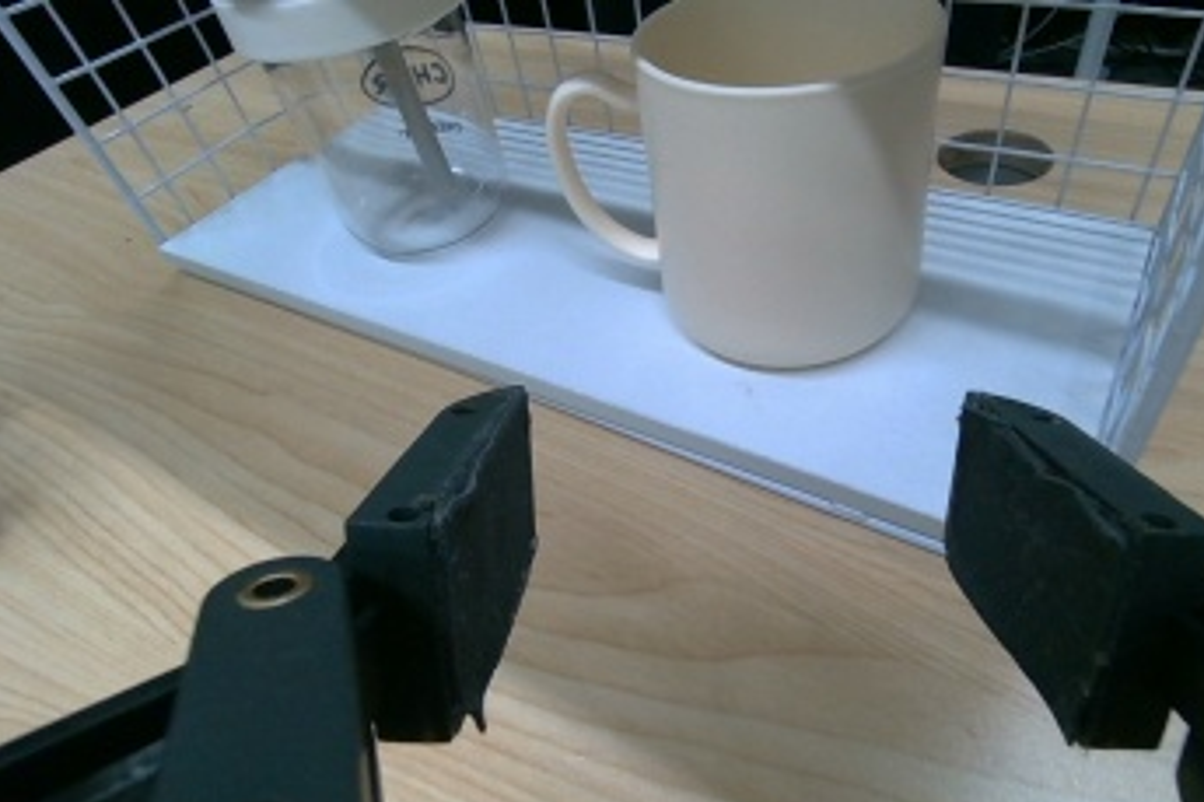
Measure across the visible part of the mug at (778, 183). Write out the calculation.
Real size ≈ 11.1 cm
Opposite edges: (561, 183), (925, 183)
Size in the image = 925 - 561 = 364 px
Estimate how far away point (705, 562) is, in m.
0.217
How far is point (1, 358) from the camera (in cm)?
33.1
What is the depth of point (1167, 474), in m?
0.217
